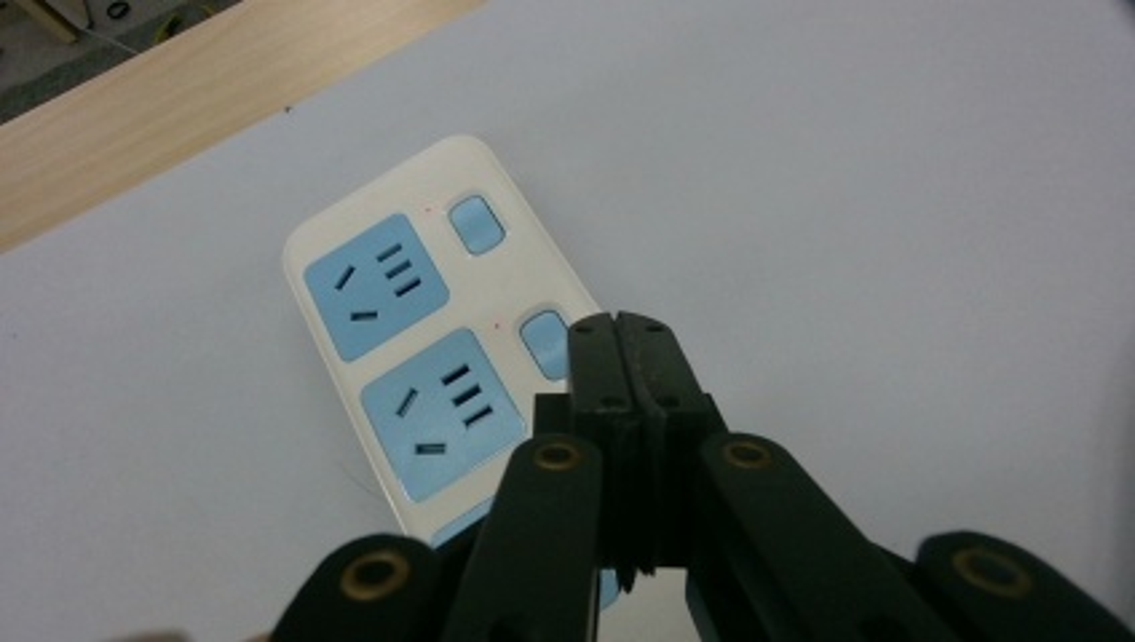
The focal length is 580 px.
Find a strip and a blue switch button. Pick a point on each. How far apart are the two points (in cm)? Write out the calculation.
Strip: pixel (402, 287), depth ≈ 16.0 cm
Blue switch button: pixel (542, 343), depth ≈ 15.0 cm
Difference across the image ≈ 4.2 cm
Depth difference = 16.0 − 15.0 = 1.0 cm
Distance = √(difference across the image² + depth difference²) = √(4.2² + 1.0²) = 4.3 cm
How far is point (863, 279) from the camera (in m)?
0.17
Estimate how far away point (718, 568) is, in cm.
6.9
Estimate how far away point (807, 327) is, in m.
0.17
